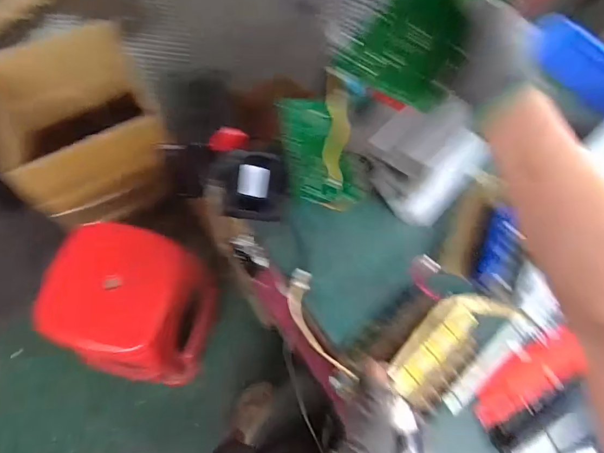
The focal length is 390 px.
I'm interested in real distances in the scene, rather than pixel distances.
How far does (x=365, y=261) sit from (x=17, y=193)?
98.0 centimetres

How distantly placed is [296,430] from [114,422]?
596 mm

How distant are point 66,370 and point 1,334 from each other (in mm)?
235

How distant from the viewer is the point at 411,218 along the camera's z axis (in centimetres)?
74.3

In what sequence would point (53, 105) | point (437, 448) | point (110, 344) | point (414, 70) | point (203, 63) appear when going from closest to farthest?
1. point (414, 70)
2. point (437, 448)
3. point (110, 344)
4. point (53, 105)
5. point (203, 63)

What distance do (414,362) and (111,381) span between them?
1.09 meters

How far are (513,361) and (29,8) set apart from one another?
2.16 meters

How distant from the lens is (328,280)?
2.298 ft

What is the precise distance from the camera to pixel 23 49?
1111 millimetres

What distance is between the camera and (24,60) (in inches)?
43.94

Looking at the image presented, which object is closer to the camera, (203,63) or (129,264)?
(129,264)

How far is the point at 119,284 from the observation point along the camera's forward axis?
0.87 m

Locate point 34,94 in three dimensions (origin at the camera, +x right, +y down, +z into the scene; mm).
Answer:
(-842, -416, 1153)

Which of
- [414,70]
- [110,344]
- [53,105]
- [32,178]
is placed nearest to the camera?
[414,70]

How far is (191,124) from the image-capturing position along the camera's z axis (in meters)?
1.47

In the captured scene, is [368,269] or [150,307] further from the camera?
[150,307]

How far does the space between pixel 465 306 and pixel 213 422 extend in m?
0.97

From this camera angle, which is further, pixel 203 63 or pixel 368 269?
pixel 203 63

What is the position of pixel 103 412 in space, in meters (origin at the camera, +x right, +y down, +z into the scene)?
(-0.645, 0.600, 1.263)

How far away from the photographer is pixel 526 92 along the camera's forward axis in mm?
336

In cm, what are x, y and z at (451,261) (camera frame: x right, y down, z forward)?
(26.7, 6.1, 74.1)

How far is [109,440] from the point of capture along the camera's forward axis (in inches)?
49.03

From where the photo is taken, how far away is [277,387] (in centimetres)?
122.7
